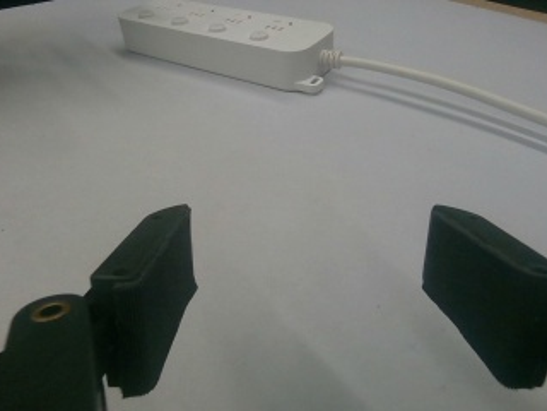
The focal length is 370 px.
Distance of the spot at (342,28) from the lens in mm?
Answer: 387mm
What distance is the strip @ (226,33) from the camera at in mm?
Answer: 297mm
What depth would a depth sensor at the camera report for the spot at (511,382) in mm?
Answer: 76mm
